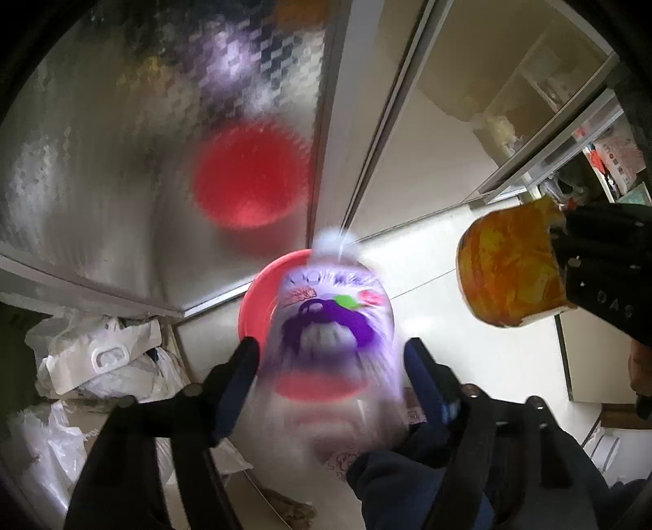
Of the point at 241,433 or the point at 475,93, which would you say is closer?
the point at 475,93

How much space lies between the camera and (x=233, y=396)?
0.251 ft

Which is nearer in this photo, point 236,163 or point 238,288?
point 236,163

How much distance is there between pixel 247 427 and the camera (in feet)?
1.527

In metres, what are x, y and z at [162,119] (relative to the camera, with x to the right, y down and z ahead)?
(-0.094, -0.087, 0.096)

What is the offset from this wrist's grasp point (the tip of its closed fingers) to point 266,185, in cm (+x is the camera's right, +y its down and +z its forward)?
(-6.0, -11.8, 8.9)

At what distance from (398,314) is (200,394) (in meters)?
0.554

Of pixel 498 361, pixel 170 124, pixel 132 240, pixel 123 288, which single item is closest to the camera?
pixel 170 124

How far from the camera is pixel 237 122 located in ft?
0.427

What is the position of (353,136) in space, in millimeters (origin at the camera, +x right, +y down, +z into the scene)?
(20, -121, 196)

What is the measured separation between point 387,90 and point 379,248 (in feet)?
1.548

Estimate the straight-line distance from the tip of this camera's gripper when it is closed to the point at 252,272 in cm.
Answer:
36.4

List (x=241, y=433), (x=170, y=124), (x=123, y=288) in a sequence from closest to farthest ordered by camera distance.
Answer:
1. (x=170, y=124)
2. (x=123, y=288)
3. (x=241, y=433)

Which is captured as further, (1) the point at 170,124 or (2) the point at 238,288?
(2) the point at 238,288

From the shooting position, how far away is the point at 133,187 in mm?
129

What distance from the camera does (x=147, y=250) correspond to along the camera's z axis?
210 mm

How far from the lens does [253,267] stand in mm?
435

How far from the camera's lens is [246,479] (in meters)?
0.410

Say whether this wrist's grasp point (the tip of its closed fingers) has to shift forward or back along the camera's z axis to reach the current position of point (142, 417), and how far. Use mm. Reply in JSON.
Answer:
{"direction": "back", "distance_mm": 74}

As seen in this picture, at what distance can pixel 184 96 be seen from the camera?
91mm

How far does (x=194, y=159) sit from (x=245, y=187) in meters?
0.068

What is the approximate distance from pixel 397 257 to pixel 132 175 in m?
0.577

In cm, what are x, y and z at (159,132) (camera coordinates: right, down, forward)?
(-10.0, -8.3, 10.4)

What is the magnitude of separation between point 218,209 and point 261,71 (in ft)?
0.476

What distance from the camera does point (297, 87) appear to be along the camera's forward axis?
12.2 cm

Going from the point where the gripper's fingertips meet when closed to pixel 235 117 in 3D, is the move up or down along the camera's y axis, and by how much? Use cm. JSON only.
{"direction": "up", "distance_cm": 13.3}

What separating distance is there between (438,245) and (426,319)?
20.5cm
